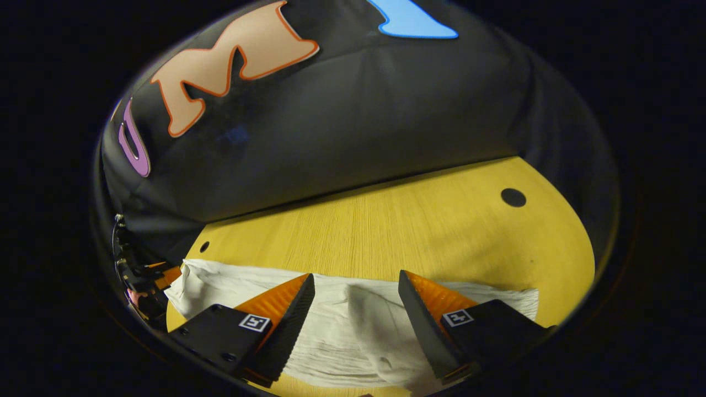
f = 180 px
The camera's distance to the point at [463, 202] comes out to 279 mm.
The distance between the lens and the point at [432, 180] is 355 mm.
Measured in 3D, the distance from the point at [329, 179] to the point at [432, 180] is 222 mm.
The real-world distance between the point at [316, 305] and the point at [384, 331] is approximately 103 mm.
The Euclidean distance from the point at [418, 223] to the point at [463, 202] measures 98 mm.
